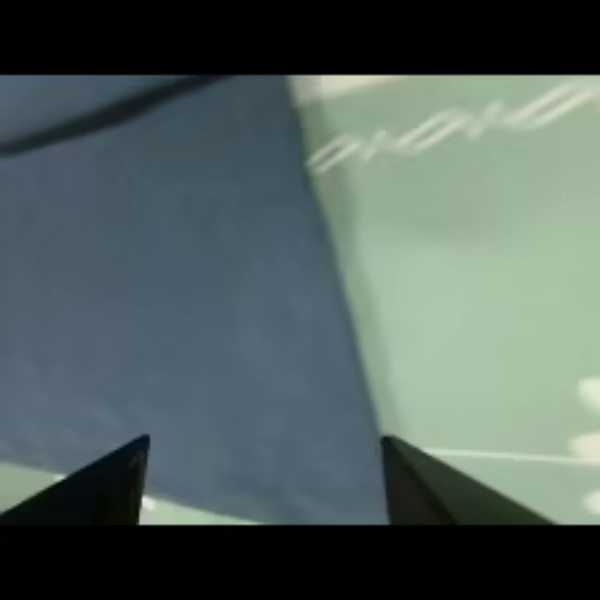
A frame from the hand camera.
* **pixel <397, 459> / pixel <285, 427> distance (cm):** 10.7
* **pixel <397, 459> depth estimate (cm):** 17.7
* **more distant of pixel <143, 352> / pixel <352, 269>:** pixel <143, 352>
* **camera-to-pixel <285, 427> distance (cm):** 28.1
* **pixel <274, 389> distance from viewpoint (cm):** 27.5
* **depth of pixel <84, 491> (cm):** 14.8
* **sensor-to-pixel <218, 119> distance (cm):** 23.8
